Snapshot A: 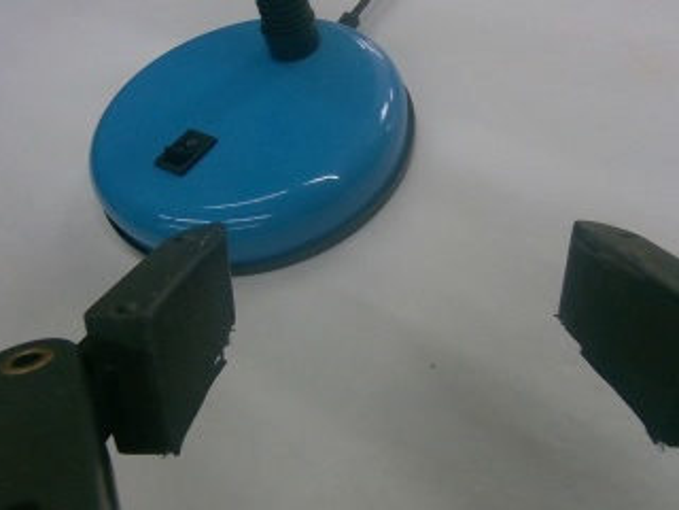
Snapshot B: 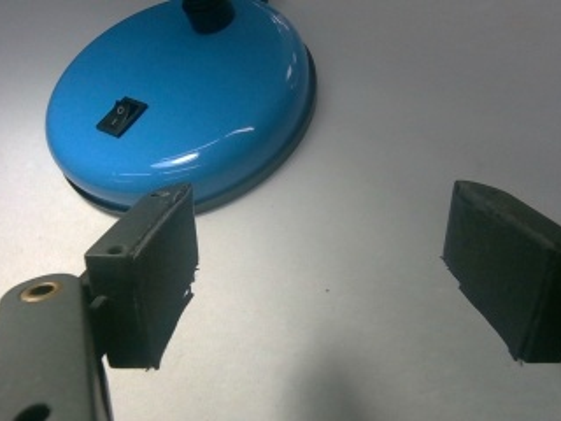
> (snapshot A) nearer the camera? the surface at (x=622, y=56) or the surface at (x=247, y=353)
Pretty sure it's the surface at (x=247, y=353).
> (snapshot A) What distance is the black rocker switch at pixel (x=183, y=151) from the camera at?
7.1 in or so.
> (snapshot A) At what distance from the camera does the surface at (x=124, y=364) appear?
Close to 2.7 in.
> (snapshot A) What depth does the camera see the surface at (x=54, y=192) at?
The depth is 8.7 in.
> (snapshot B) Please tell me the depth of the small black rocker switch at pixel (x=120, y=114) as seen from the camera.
7.0 in or so.
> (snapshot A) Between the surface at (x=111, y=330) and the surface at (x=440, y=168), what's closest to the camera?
The surface at (x=111, y=330), it seems.
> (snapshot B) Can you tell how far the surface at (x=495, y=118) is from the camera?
Estimated at 6.6 in.
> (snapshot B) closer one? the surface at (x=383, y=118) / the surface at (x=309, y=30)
The surface at (x=383, y=118) is closer to the camera.
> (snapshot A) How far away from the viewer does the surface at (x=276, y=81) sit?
It's 7.8 in away.
